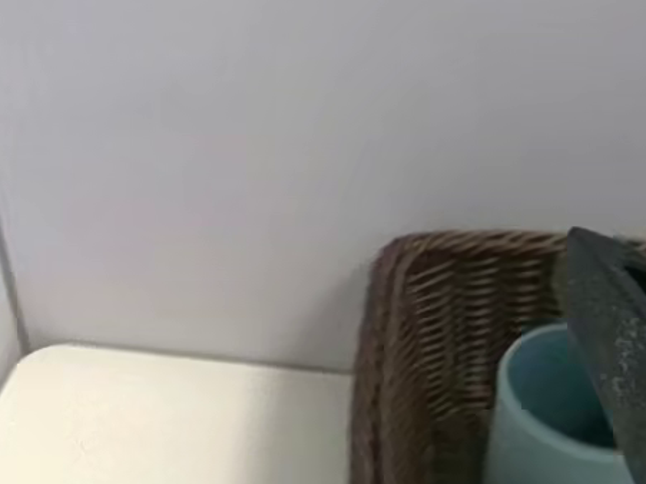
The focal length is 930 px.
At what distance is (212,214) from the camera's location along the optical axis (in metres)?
0.503

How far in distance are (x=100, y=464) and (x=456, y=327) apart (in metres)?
0.203

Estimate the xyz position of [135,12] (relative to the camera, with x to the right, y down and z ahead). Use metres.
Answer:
(-0.091, -0.110, 0.439)

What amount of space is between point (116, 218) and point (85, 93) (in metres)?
0.078

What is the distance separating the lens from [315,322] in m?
0.536

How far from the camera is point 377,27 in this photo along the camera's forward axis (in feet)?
1.417

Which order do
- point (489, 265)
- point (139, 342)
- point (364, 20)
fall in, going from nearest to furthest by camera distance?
point (364, 20) < point (489, 265) < point (139, 342)

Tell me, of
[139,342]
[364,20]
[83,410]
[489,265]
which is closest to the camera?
[364,20]

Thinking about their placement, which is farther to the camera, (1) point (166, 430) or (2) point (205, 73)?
(1) point (166, 430)

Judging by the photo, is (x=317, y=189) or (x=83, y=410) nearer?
(x=317, y=189)

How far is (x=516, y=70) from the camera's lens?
438 mm

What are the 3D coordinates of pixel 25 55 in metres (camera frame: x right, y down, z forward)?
(-0.153, -0.097, 0.459)

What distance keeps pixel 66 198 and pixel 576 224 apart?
267 mm

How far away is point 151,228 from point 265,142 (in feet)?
0.292

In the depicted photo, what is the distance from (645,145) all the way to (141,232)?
0.840ft

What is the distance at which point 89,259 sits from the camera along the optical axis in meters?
0.532

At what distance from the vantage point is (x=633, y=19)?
1.375 feet

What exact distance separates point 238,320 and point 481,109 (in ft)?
0.611

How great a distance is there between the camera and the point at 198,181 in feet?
1.615

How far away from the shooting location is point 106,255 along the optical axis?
1.736ft

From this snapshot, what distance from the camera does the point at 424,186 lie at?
1.568 feet

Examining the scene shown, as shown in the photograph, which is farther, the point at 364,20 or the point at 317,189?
the point at 317,189

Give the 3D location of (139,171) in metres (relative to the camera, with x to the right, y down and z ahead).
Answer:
(-0.100, -0.038, 0.493)
